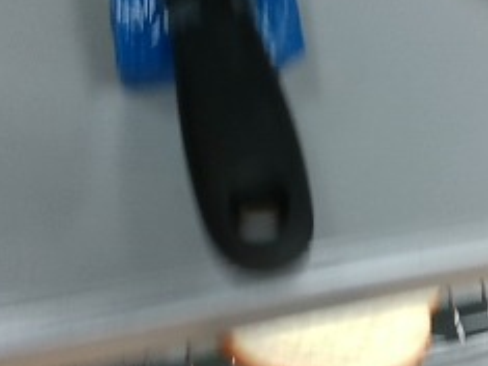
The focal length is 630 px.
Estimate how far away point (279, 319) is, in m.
0.19
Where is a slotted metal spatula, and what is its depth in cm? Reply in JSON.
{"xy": [244, 152], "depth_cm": 13.2}
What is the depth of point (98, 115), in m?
0.20
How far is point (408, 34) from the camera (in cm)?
22.6
